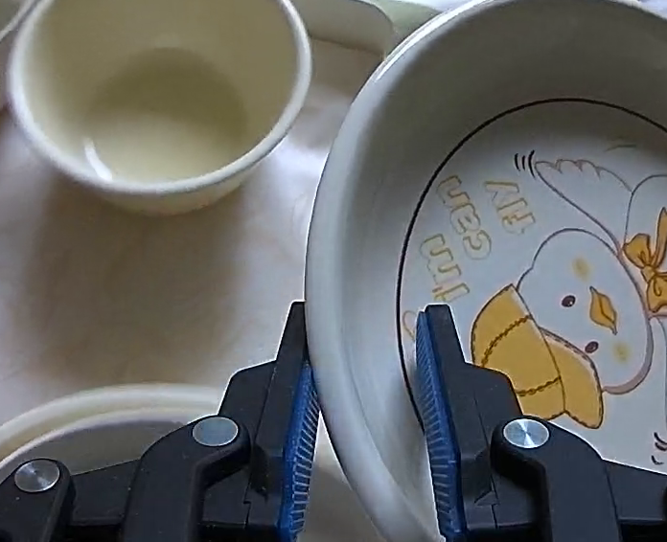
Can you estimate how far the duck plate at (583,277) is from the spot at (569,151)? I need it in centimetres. 3.5 cm
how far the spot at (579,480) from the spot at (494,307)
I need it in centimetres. 7.1 cm
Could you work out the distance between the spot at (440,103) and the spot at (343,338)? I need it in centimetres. 6.5 cm
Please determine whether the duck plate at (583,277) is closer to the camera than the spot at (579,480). no
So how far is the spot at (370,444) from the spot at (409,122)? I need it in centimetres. 7.3 cm
